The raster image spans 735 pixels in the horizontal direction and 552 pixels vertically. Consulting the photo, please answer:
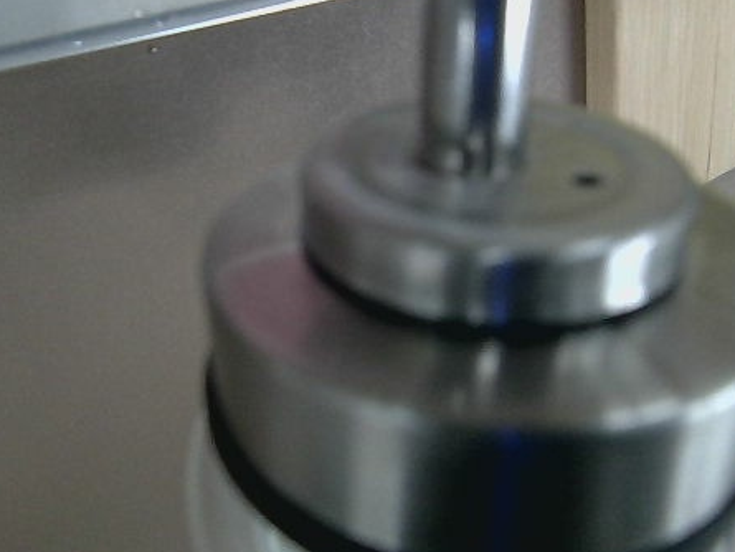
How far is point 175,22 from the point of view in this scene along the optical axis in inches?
6.99

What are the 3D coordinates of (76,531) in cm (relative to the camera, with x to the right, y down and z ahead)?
(-9.8, 8.6, 25.9)

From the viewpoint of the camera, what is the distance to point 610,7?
290 millimetres

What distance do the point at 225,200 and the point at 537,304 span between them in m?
0.103

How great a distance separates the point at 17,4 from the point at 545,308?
15.0 cm

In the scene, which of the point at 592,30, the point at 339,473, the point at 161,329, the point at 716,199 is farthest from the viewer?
the point at 716,199

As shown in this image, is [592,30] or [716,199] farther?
[716,199]

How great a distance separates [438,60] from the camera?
21.5cm

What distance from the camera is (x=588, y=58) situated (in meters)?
0.307

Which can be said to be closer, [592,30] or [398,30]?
[398,30]

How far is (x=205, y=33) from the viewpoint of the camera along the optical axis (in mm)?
220

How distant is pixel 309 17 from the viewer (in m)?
0.236

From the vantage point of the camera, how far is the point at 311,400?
195 millimetres

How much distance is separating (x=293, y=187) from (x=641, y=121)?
0.522 ft

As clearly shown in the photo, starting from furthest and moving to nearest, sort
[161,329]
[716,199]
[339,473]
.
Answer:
[716,199]
[161,329]
[339,473]

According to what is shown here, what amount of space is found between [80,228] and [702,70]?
10.38 inches

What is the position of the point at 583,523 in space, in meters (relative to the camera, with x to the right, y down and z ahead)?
(0.060, 0.068, 0.212)

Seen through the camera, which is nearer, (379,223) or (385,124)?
(379,223)

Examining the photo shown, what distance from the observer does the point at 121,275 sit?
23.3cm

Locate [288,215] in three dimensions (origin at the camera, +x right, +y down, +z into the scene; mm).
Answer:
(-26, -20, 247)

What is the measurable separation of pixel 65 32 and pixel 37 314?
9.2 cm

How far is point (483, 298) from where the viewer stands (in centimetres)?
20.8
